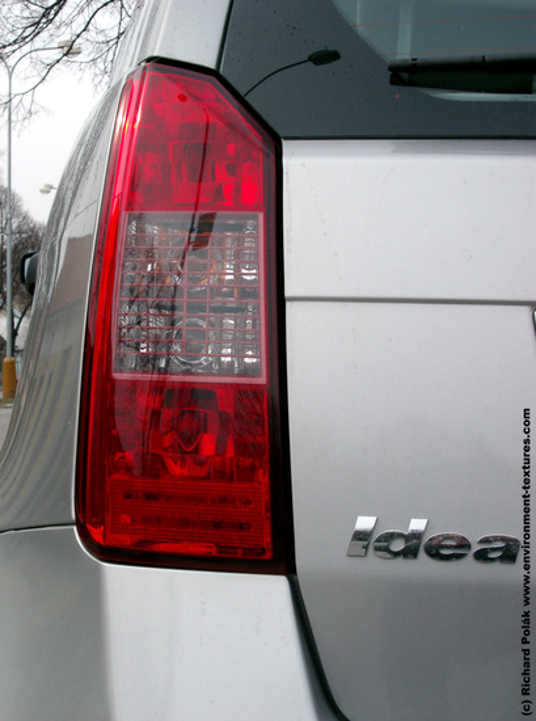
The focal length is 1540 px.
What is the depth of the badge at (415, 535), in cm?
130.8
